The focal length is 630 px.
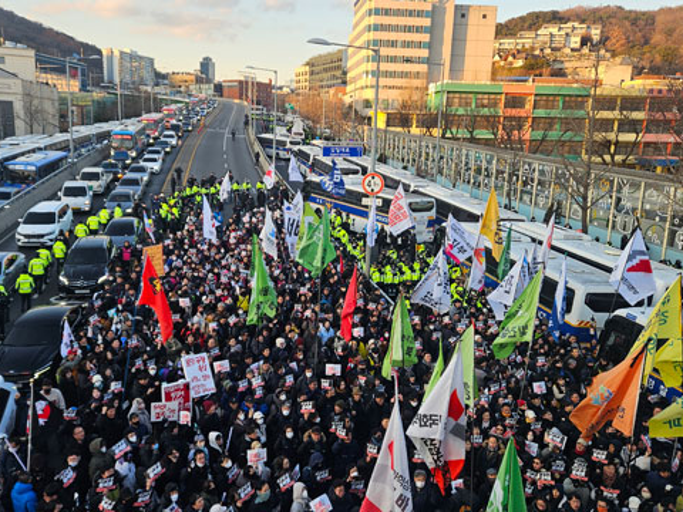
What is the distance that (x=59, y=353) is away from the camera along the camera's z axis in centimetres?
1271

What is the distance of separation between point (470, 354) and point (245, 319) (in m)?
6.28

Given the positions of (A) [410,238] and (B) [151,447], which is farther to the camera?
(A) [410,238]

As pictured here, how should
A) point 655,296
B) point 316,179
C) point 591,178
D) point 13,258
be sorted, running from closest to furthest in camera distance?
point 655,296, point 13,258, point 591,178, point 316,179

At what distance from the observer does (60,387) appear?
10.9 m

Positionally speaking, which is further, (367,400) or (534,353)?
(534,353)

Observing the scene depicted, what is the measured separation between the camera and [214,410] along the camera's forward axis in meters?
9.47

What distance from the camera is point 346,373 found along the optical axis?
447 inches

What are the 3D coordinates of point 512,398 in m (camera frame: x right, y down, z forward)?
(2.82, 2.35, 10.43)

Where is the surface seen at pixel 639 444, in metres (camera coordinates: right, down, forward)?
(4.31, 2.72, 9.18)

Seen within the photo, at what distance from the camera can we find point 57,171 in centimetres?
3852

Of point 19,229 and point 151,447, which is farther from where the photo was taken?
point 19,229

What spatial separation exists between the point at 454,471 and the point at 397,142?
156 ft

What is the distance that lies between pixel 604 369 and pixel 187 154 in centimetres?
5233

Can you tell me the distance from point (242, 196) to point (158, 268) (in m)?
16.2

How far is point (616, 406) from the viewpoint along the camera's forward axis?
330 inches

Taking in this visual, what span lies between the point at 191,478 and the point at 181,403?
1854 mm

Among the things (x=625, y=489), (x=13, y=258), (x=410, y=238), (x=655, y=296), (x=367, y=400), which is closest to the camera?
(x=625, y=489)

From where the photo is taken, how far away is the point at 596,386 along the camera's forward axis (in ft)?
28.3

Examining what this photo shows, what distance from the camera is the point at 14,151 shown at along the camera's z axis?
1559 inches

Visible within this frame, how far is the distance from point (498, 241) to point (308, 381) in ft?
24.4

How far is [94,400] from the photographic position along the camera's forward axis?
385 inches

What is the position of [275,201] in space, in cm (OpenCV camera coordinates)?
(-327, -271, 3117)
